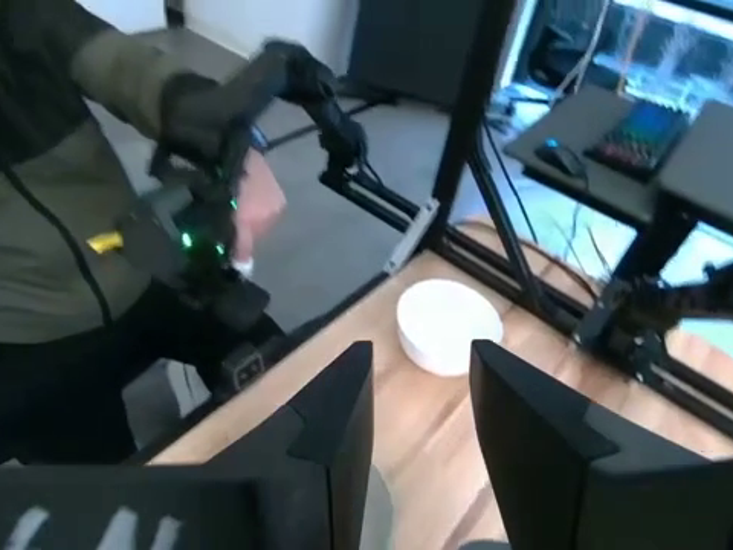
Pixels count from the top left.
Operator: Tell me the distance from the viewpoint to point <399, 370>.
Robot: The camera is separated from point <399, 370> by 71.9 cm.
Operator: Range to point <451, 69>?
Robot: The camera sees point <451, 69> at a depth of 306.8 cm.
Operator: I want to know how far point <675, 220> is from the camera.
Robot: The estimated depth of point <675, 220> from the camera is 97.2 cm.
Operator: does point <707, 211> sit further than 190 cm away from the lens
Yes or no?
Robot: No.
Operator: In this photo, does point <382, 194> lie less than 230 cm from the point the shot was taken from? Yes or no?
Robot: Yes.
